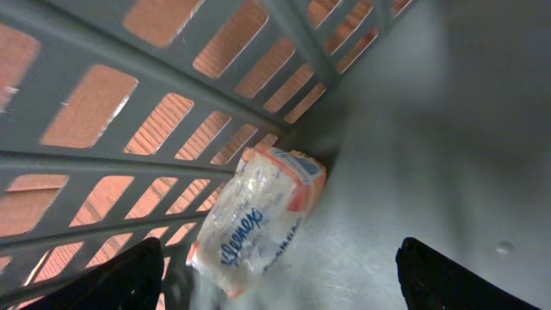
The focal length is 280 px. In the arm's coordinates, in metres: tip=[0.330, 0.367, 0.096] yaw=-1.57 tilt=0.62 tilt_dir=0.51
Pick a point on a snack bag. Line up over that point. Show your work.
Snack bag: at (269, 197)
Going straight down, the gripper lands at: (281, 249)
Error right in the image ≈ -0.003 m
Error up in the image ≈ 0.019 m
Image right, in the arm's axes = (cos(yaw), sin(yaw)) = (cos(-1.57), sin(-1.57)) = (0.001, -1.000)
Image up, in the arm's axes = (-sin(yaw), cos(yaw)) = (1.000, 0.001)
Move = error right * image right + error up * image up = -0.003 * (0.001, -1.000) + 0.019 * (1.000, 0.001) = (0.019, 0.003) m
Goal = tip + move = (0.330, 0.367) + (0.019, 0.003) = (0.349, 0.370) m
Distance to move = sqrt(0.019^2 + 0.003^2) = 0.019 m
Lined up before the move (within 0.02 m)? 0.019 < 0.02, so yes
